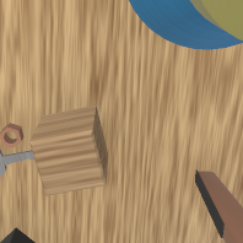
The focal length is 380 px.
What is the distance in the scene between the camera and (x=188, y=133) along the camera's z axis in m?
0.245

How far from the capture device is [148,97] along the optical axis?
0.773 ft

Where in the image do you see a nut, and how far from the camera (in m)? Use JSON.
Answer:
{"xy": [8, 139], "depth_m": 0.243}

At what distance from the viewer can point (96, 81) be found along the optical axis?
0.231 meters

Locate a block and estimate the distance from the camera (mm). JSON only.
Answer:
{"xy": [70, 151], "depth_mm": 205}

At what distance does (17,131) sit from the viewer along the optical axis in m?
0.236

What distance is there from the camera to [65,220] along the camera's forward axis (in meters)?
0.270

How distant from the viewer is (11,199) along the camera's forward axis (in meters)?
0.263

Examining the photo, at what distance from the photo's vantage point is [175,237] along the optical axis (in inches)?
10.85

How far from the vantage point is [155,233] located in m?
0.274
